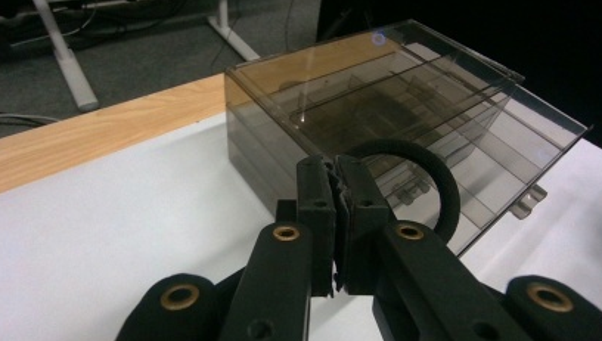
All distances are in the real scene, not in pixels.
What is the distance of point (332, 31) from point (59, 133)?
136.8cm

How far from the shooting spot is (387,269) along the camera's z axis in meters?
0.071

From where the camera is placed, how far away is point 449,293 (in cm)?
5.6

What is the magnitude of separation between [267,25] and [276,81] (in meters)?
1.870

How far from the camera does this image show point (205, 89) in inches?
16.60

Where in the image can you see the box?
(397,120)

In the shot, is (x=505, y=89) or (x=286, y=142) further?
(x=505, y=89)

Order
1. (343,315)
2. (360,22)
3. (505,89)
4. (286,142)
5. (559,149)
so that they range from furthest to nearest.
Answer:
(360,22) → (505,89) → (559,149) → (343,315) → (286,142)

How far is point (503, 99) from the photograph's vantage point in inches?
11.81

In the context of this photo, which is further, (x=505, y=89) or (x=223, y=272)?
(x=505, y=89)

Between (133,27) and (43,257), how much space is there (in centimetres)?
184.9

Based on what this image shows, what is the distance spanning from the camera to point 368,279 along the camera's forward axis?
8.5 centimetres

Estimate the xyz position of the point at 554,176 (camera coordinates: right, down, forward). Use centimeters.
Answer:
(29.0, 0.7, 36.7)

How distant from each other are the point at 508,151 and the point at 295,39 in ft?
5.808

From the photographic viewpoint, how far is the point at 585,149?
0.406 metres

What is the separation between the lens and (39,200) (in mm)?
264

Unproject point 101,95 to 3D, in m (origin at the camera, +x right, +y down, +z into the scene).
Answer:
(-0.848, -0.319, 1.342)

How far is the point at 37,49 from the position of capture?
147.9 cm
